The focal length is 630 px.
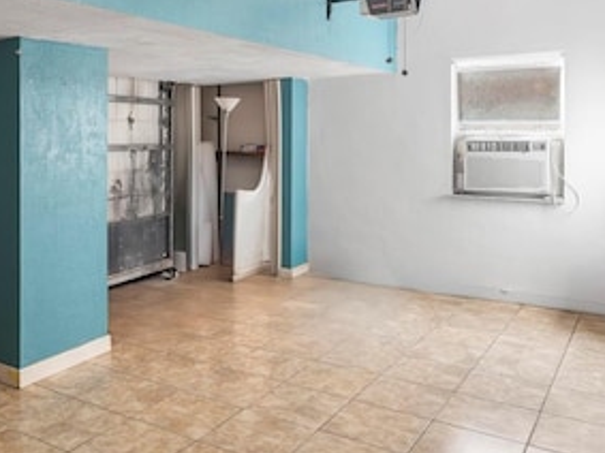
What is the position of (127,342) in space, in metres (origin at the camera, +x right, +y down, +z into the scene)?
(-1.24, 0.81, 4.38)

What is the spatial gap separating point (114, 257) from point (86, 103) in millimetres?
2382

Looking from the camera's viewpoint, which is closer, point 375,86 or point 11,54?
point 11,54

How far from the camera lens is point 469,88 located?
6041 millimetres

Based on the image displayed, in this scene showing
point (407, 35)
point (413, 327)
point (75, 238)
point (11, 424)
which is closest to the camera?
point (11, 424)

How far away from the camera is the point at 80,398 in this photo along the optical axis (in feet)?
11.4

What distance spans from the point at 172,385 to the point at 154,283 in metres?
2.59

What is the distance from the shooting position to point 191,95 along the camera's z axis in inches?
259

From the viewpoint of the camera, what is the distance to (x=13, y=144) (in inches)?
133

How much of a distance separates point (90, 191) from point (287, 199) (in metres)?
2.95

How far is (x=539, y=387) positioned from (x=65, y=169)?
10.2ft

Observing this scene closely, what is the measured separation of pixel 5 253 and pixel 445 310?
12.0 ft

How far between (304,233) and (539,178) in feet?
7.61

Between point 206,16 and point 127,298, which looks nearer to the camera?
point 206,16

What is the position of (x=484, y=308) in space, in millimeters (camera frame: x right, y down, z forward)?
(1474, 651, 5789)

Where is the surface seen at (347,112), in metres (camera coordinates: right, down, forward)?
(0.43, -1.19, 6.48)

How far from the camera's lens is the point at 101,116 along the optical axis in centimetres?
392

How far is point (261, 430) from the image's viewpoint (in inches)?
129

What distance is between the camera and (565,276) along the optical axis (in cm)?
578

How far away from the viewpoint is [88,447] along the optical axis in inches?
117

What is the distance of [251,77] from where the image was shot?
6.28 metres

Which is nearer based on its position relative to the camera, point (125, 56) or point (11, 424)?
point (11, 424)

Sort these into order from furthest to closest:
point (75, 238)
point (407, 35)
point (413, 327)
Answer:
point (407, 35), point (413, 327), point (75, 238)
